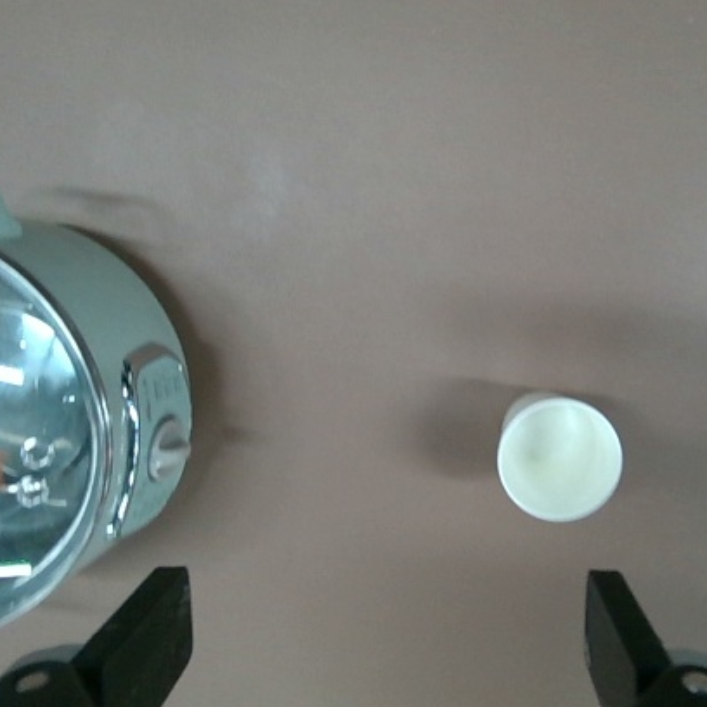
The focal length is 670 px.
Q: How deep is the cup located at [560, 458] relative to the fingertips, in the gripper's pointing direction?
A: approximately 269 millimeters
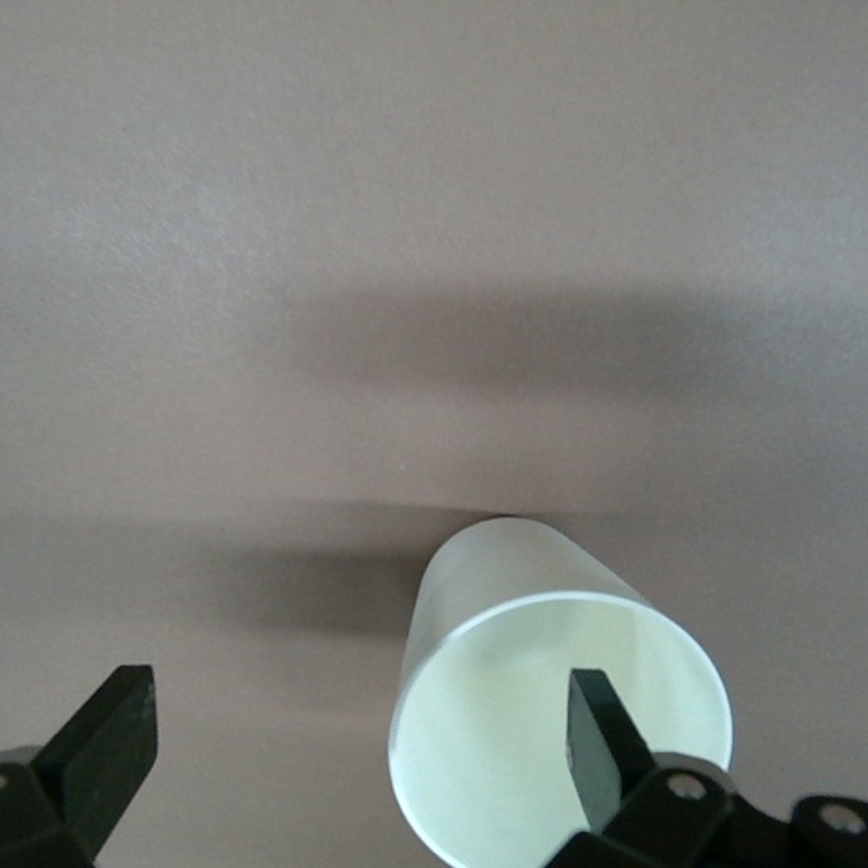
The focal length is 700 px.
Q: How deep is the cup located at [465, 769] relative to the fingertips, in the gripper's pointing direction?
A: approximately 19 millimeters
